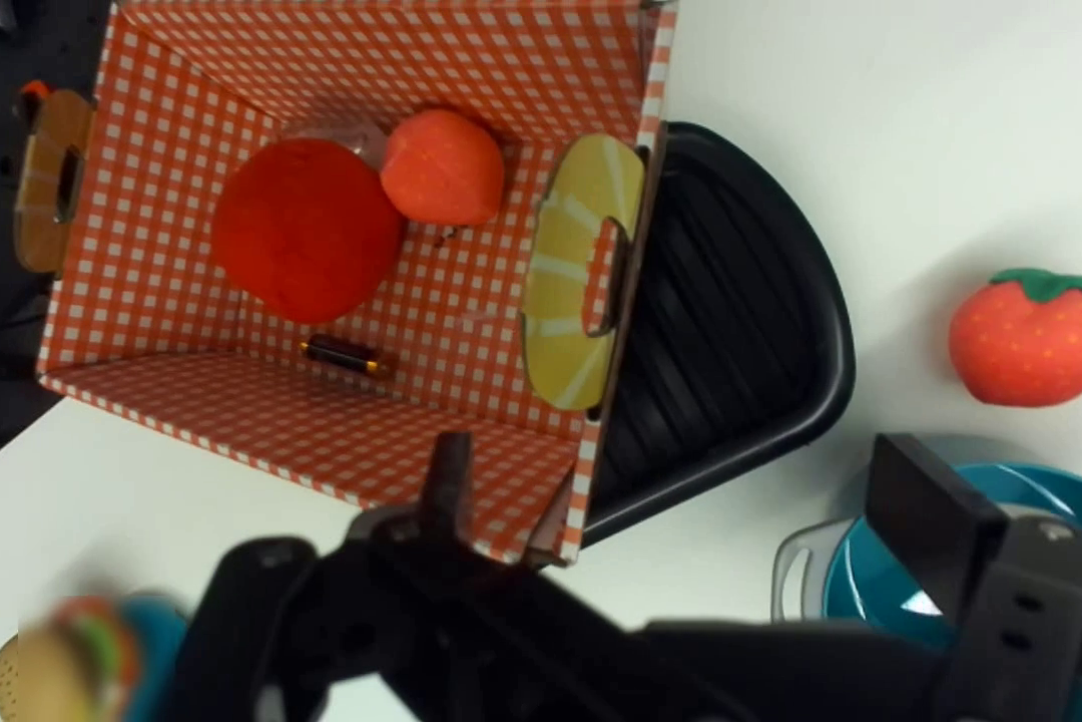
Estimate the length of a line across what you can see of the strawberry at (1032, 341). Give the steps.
Physical size ≈ 5.2 cm
Opposite edges: (1030, 407), (1036, 269)
Apparent size = √((1036 - 1030)² + (407 - 269)²) = 138 px
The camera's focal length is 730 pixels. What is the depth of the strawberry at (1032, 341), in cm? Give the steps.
Distance = focal length × physical size / apparent size = 730 × 5.2 / 138 = 27.5 cm
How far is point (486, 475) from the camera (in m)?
0.285
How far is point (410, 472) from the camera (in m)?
0.284
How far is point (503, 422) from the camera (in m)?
0.347
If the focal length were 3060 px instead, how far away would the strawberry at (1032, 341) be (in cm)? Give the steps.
Distance = focal length × physical size / apparent size = 3060 × 5.2 / 138 = 115.3 cm
